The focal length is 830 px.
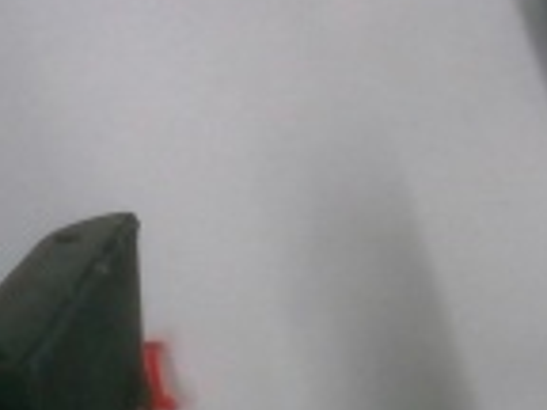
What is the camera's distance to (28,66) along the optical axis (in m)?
0.164

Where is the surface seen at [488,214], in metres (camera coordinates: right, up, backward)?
(0.041, -0.002, -0.155)

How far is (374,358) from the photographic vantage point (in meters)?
0.151

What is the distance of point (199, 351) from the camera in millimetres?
152

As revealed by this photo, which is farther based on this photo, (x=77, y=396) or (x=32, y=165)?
(x=32, y=165)

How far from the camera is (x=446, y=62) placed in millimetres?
161

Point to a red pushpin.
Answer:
(161, 389)

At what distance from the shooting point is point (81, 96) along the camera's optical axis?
162 millimetres

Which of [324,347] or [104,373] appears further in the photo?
[324,347]

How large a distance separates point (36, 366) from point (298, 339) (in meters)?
0.088

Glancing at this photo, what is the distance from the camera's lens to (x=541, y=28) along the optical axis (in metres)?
0.162

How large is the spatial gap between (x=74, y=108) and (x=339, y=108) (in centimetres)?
5.1

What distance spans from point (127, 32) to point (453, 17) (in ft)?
0.212

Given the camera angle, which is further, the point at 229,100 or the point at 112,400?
the point at 229,100

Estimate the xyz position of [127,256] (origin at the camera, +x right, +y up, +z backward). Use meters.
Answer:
(-0.016, -0.006, -0.090)

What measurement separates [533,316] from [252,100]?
67 millimetres

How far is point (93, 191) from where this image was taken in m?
0.159

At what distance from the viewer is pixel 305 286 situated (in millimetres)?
154
